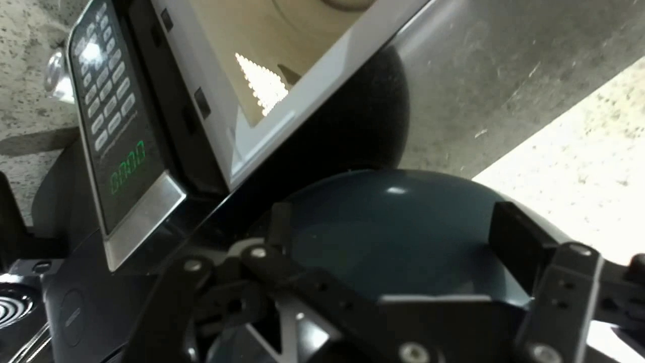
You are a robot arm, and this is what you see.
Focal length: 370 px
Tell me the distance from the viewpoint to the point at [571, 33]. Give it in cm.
Somewhere near 25.5 centimeters.
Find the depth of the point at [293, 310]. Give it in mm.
91 millimeters or so.
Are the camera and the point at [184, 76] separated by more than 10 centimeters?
yes
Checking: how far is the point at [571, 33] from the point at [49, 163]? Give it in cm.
58.4 centimeters or so.
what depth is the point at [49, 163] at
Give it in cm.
The point at [49, 163] sits about 48.5 centimeters away.
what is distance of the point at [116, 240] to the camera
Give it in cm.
Looks like 23.2 centimeters.
